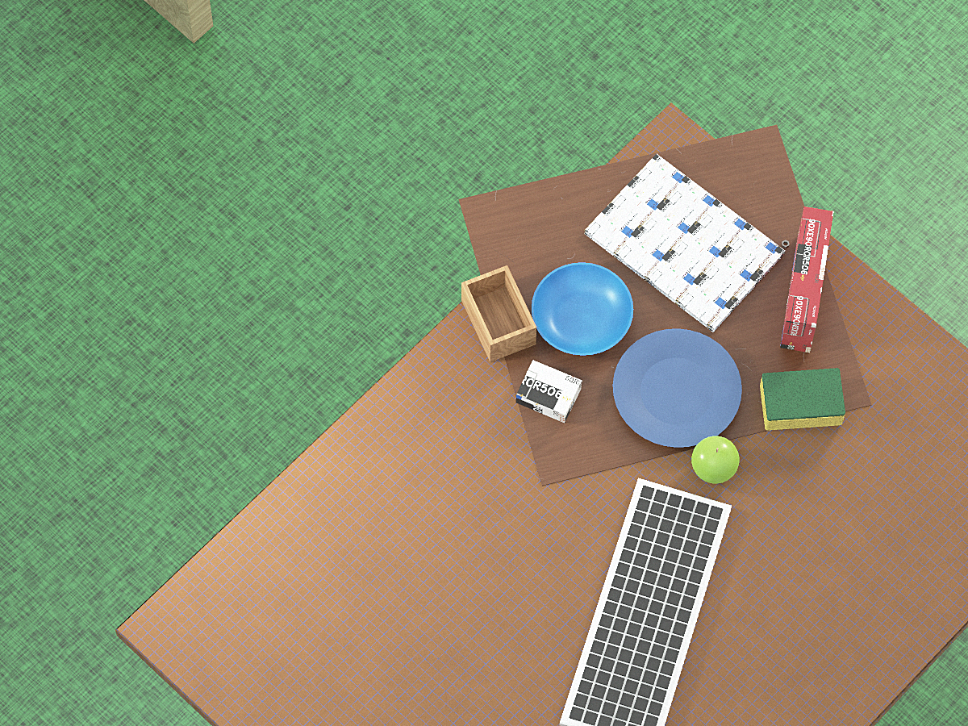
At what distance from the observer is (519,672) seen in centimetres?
428.5

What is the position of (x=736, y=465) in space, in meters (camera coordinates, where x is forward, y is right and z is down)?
(4.360, 0.336, 0.136)

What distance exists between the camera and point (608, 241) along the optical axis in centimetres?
452.2

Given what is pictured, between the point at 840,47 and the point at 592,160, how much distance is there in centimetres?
48.8

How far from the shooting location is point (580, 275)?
14.744 feet

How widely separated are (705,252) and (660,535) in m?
0.42

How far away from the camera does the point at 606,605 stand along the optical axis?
4.30 m

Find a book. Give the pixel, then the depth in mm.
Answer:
(684, 242), 4522 mm

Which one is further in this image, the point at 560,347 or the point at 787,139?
the point at 787,139

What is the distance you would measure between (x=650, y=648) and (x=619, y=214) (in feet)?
2.08

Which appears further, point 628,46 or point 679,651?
point 628,46

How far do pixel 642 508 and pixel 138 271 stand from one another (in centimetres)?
145.8

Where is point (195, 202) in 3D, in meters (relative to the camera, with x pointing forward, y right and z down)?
(5.584, -0.491, -0.274)

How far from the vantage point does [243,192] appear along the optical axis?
18.347 feet

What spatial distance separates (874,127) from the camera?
222.35 inches

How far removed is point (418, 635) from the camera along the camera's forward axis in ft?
14.12

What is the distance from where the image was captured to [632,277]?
14.801 feet

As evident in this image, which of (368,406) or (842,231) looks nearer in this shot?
(368,406)

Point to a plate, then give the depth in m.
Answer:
(677, 387), 4.442 m
